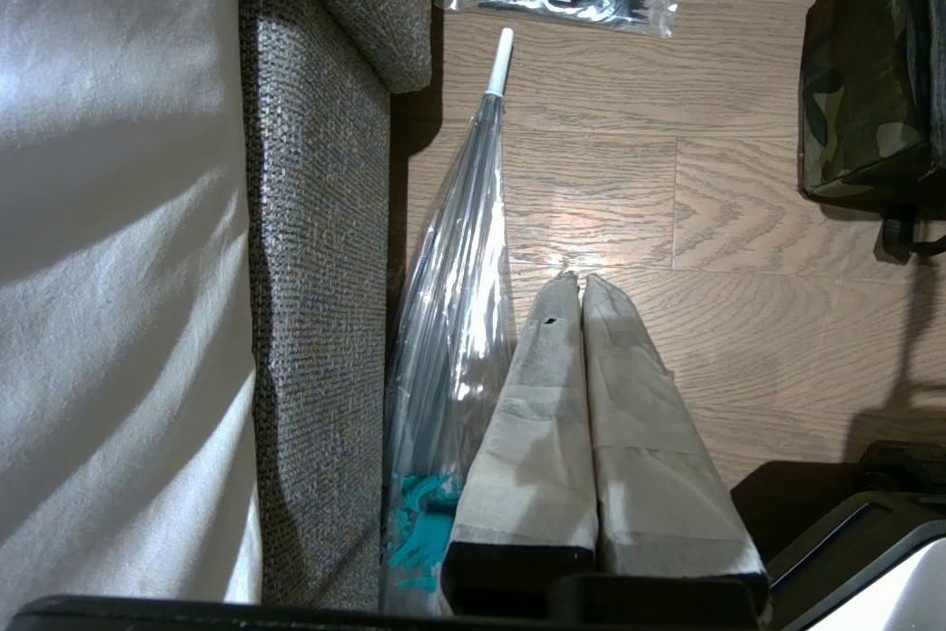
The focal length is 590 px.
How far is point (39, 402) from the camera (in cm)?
14.5
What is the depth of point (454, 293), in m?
0.534
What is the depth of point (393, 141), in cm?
58.9
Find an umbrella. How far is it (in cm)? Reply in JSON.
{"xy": [451, 349], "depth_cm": 52.1}
